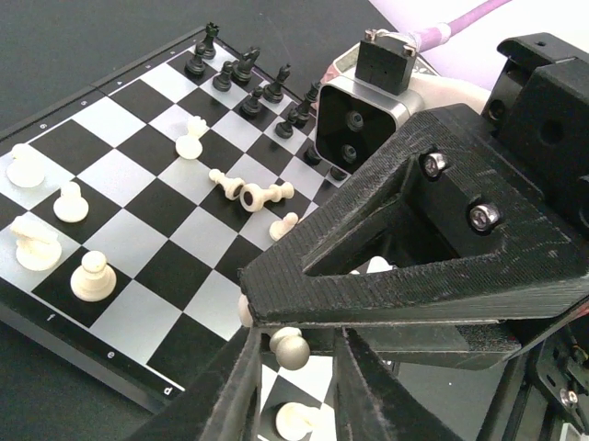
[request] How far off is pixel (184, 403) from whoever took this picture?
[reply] 0.056 m.
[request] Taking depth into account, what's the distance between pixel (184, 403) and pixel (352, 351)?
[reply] 0.035 m.
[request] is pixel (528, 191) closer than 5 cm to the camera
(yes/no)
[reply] No.
